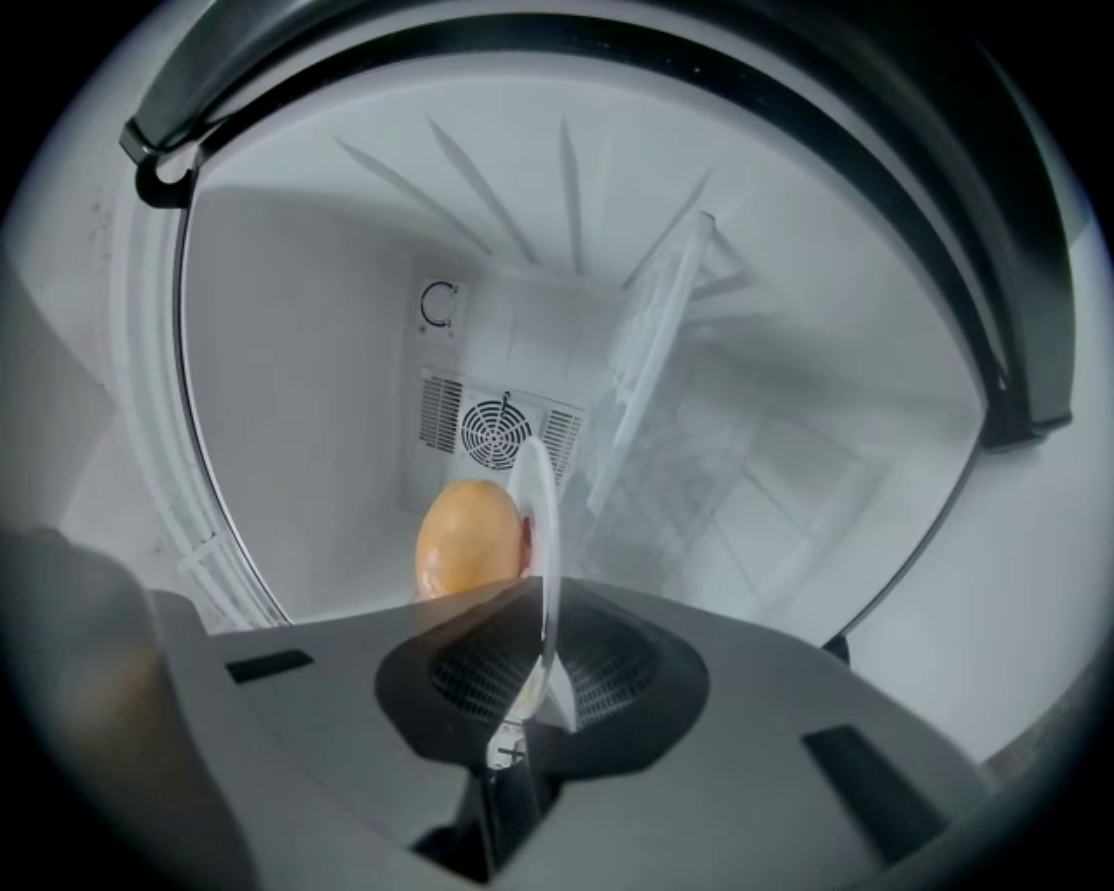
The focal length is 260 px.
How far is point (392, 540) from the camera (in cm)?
31.3
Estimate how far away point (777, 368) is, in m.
0.20
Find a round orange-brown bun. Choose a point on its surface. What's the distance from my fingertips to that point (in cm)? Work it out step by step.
Where the fingertips would meet: pixel (534, 572), depth ≈ 10.7 cm
Round orange-brown bun: pixel (470, 540), depth ≈ 12.2 cm
Ahead = object depth - fingertip depth = 12.2 - 10.7 = 1.5 cm
Right of the fingertips ≈ -3.2 cm
Down from the fingertips ≈ -0.8 cm
Distance = √(ahead² + right² + down²) = √(1.5² + (-3.2)² + (-0.8)²) = 3.6 cm
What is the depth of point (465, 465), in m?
0.31
